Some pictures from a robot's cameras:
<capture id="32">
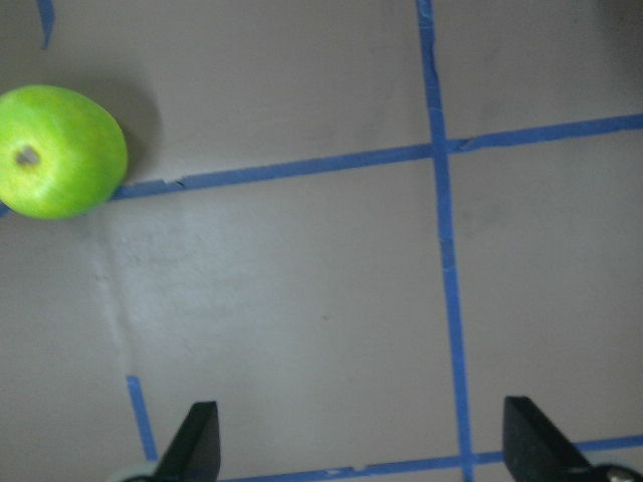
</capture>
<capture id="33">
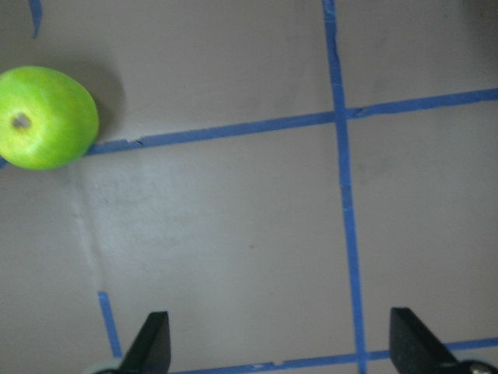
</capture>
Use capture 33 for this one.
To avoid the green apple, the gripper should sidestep right.
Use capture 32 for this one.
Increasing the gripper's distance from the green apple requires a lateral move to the right.
